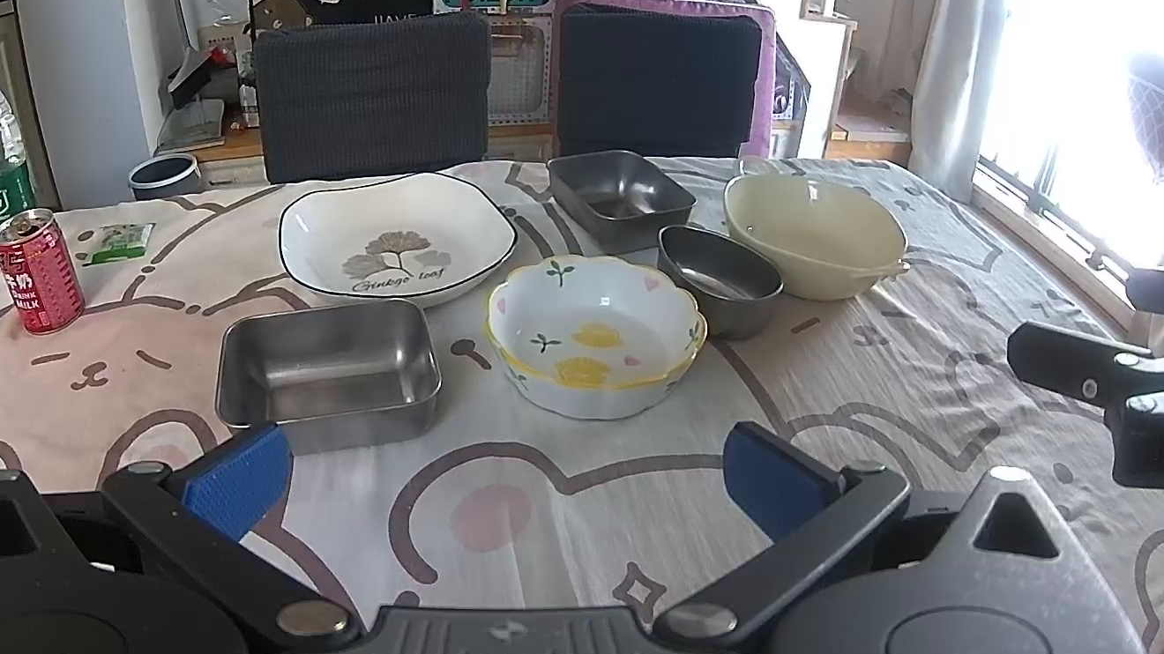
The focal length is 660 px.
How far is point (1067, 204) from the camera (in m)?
2.05
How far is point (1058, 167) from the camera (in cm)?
208.6
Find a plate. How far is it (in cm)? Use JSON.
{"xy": [421, 237], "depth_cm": 61.5}
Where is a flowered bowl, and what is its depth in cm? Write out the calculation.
Location: (603, 337)
Opposite edges: (488, 333), (703, 343)
Size in pixels = √((703 − 488)² + (343 − 333)²) = 215 px
Real size ≈ 14.8 cm
Distance = focal length × real size / size in pixels = 660 × 14.8 / 215 = 45.4 cm
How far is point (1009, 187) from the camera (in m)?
2.33
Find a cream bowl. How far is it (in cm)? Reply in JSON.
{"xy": [828, 237], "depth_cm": 57.6}
